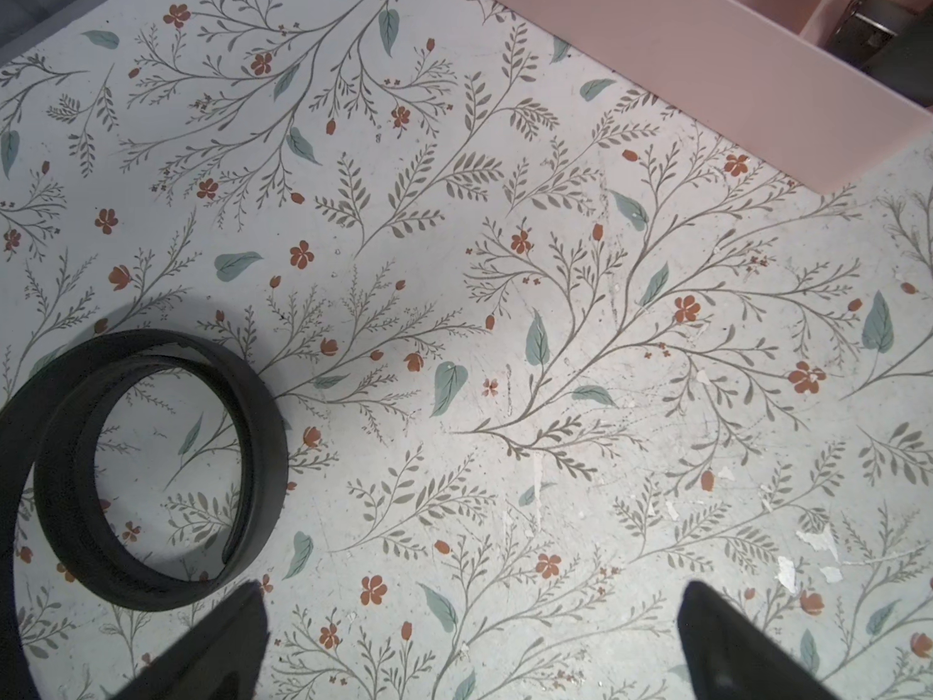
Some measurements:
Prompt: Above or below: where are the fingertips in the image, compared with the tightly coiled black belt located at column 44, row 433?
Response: Below.

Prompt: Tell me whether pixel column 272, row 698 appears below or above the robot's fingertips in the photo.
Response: Below.

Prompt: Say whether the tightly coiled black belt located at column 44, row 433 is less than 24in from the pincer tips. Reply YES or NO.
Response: YES.

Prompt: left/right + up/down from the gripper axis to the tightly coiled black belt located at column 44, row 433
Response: Left: 9.6in and down: 2.1in.

